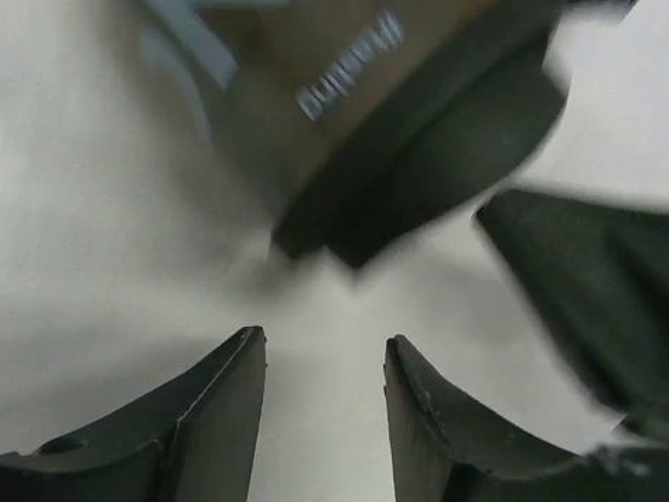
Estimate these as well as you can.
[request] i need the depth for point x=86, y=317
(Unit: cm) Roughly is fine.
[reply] 16 cm
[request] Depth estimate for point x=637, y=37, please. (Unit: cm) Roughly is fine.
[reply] 44 cm
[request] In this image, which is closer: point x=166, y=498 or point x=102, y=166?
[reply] point x=166, y=498
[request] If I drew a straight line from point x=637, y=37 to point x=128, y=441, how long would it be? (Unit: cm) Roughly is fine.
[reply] 50 cm
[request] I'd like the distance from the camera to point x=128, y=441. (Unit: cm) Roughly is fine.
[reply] 7 cm
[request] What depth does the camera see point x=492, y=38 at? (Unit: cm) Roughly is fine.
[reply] 10 cm
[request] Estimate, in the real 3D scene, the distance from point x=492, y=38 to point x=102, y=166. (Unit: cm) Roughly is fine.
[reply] 12 cm
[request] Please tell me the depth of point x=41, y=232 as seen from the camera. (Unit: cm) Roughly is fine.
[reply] 15 cm
